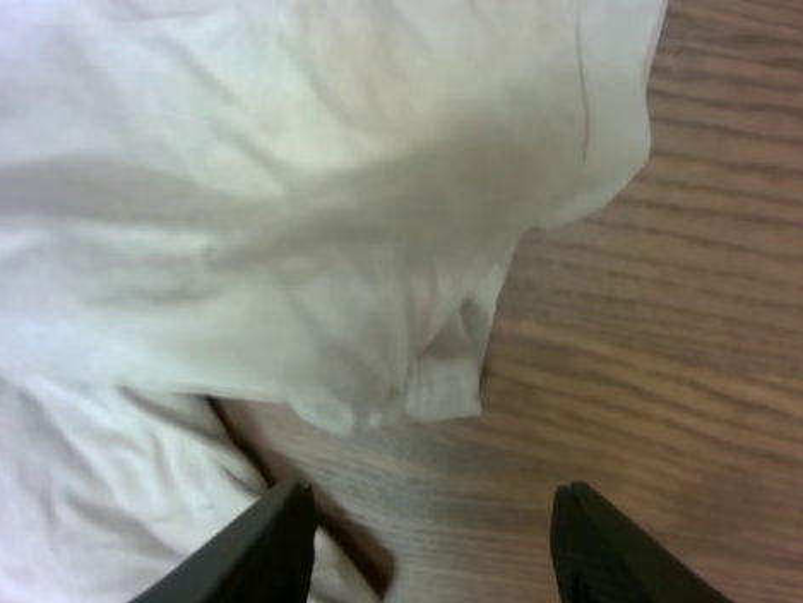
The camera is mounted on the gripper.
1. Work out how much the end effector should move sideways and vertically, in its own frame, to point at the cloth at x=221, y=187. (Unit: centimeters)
In the tool frame, pointing the fingers straight at the cloth at x=221, y=187 calls for a shift of 8.0 centimetres to the left and 2.5 centimetres up.
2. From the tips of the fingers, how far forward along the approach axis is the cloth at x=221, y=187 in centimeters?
Roughly 13.5 centimetres.
